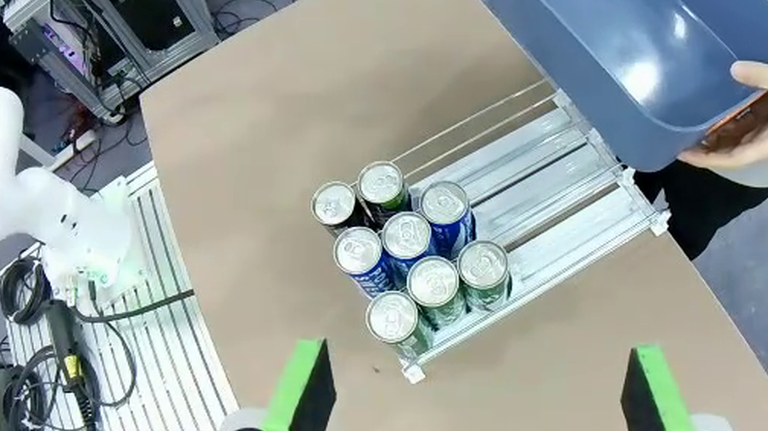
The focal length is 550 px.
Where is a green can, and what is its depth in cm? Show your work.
Location: (396, 323)
Endpoints: (376, 339), (418, 314)
Size in the image = sqrt((418 - 376)**2 + (339 - 314)**2) = 49 px
Actual size ~ 4.8 cm
Distance from the camera = focal length * actual size / size in the image = 550 * 4.8 / 49 = 53.9 cm
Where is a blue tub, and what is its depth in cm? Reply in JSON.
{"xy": [637, 19], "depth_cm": 53.1}
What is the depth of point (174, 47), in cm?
185.6
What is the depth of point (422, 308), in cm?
54.7
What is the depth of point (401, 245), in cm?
55.6
